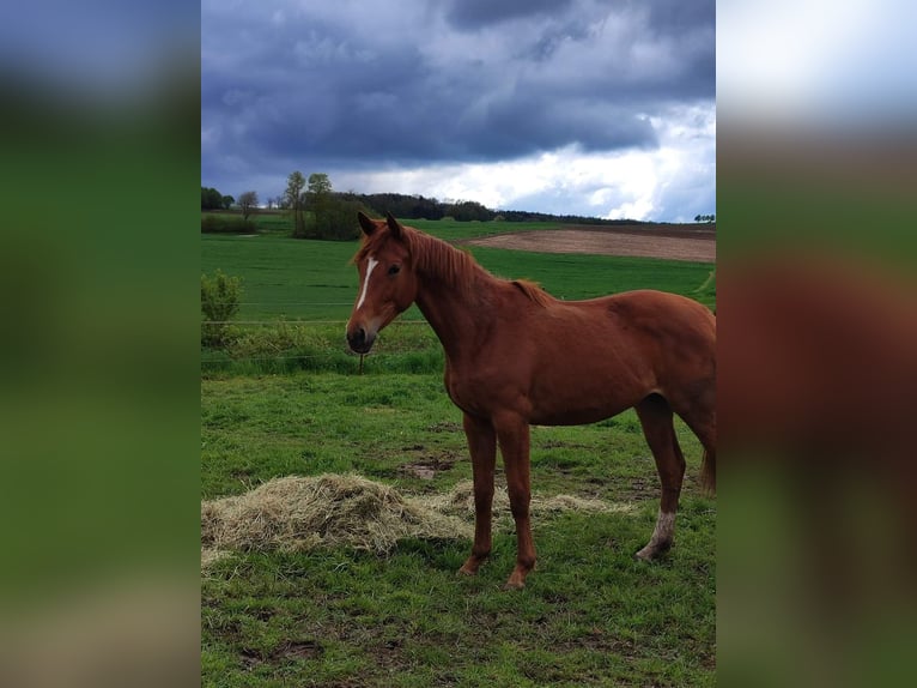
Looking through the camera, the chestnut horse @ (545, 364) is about 460.6cm away.
